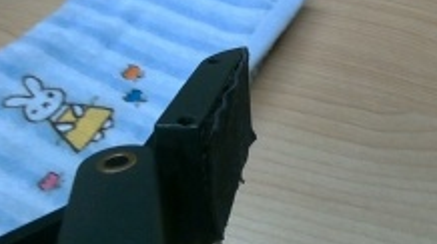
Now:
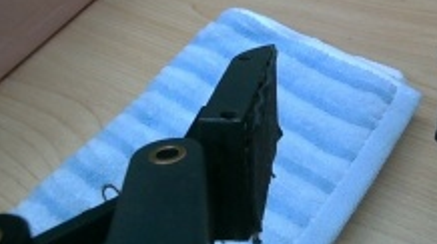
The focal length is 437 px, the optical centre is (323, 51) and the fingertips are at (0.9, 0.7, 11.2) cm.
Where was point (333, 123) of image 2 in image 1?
[236, 10]
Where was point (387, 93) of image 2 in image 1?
out of view
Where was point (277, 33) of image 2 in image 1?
out of view
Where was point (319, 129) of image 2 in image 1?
[223, 17]
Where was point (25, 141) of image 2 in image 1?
out of view
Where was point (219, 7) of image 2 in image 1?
out of view
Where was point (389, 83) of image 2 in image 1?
out of view
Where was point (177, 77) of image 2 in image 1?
out of view
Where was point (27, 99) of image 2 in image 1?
out of view
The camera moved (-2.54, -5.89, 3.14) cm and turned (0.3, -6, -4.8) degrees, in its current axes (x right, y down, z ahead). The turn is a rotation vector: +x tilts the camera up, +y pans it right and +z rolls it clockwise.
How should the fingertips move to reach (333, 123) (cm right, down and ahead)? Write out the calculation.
In image 1: (236, 10)
Lens distortion: small
With the camera's turn undone = (236, 10) rotated by (-0.3, 6, 4.8) degrees = (286, 8)
Shift in y = 8 - 123 = -115 px
Pixels from centre = 8 - 51 = -43 px
Depth = (focal length * move down - pixels from centre * move ahead) / shift = (437 * (-5.89) - (-43) * 3.14) / (-115) = (-2573.93 - (-135.02)) / (-115) = -2438.91 / (-115) = 21.2 cm
Right of the camera = (x - centre x) * depth / focal length = (333 - 323) * 21.2 / 437 = 0.5 cm
Down from the camera = (y - centre y) * depth / focal length = (123 - 51) * 21.2 / 437 = 3.5 cm
Offset = (right, down, depth) - fingertips = (0.5, 3.5, 21.2) - (0.9, 0.7, 11.2) = (-0.4, 2.8, 10.0) cm
Would the fingertips close on that exact spot? no
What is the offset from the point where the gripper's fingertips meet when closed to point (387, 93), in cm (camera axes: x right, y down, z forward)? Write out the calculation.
In image 1: out of view, so can't triangulate
Estimated depth ~ 21.5 cm
Right of the camera = (x - centre x) * depth / focal length = (387 - 323) * 21.5 / 437 = 3.1 cm
Down from the camera = (y - centre y) * depth / focal length = (93 - 51) * 21.5 / 437 = 2.1 cm
Offset = (right, down, depth) - fingertips = (3.1, 2.1, 21.5) - (0.9, 0.7, 11.2) = (2.2, 1.4, 10.3) cm
Would the fingertips close on that exact spot? no
